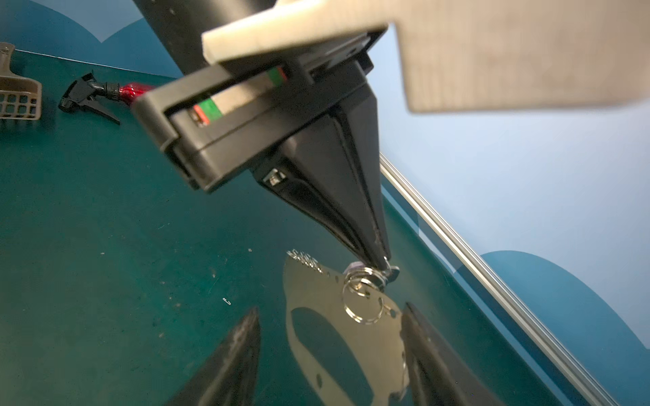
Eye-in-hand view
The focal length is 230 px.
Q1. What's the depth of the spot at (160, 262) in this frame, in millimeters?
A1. 289 mm

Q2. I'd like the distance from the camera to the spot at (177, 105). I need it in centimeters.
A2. 6.8 cm

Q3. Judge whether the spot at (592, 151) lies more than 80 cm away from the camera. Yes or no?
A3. no

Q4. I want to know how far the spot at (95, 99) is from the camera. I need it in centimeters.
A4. 40.2 cm

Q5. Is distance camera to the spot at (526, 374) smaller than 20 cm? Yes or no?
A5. no

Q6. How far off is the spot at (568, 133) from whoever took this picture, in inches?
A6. 16.9 in

